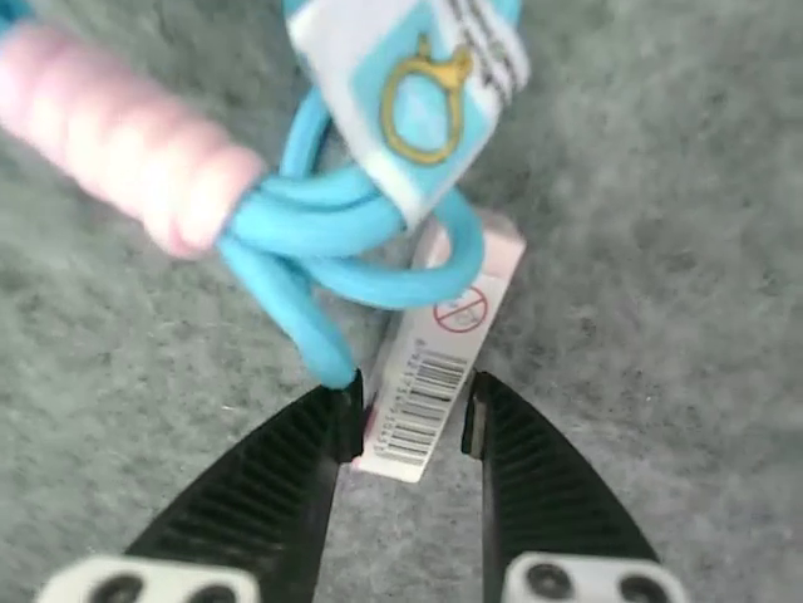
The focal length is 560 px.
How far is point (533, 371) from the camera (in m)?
0.128
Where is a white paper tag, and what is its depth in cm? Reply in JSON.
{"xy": [427, 378], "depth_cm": 11.2}
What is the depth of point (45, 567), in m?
0.159
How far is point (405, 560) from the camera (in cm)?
15.4
